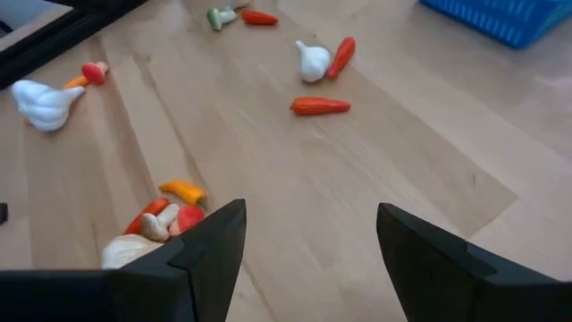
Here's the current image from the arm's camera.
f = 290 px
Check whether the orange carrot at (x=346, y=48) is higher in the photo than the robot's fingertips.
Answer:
Yes.
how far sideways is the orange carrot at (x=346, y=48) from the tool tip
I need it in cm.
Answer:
Just about 5.1 cm to the right.
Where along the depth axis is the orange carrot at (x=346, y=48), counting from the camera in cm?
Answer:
About 29.9 cm.
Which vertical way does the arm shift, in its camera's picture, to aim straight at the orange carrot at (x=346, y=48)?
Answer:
Looks like up.
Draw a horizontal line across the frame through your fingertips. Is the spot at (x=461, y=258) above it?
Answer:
No.
